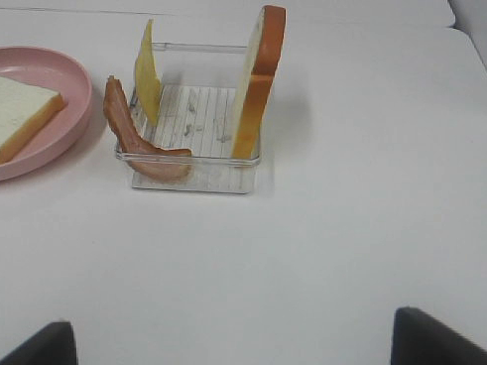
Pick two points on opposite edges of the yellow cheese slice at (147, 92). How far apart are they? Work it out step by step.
Physical size ≈ 8.6 cm
Edges: (141, 39), (152, 124)
Size in the image = √((152 − 141)² + (124 − 39)²) = 86 px
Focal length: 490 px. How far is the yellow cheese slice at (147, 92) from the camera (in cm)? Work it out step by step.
Depth = focal length × physical size / size in the image = 490 × 8.6 / 86 = 49.0 cm
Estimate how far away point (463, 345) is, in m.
0.10
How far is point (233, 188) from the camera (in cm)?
47.9
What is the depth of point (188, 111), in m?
0.56
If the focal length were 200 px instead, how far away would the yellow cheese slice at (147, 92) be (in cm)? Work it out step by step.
Depth = focal length × physical size / size in the image = 200 × 8.6 / 86 = 20.0 cm
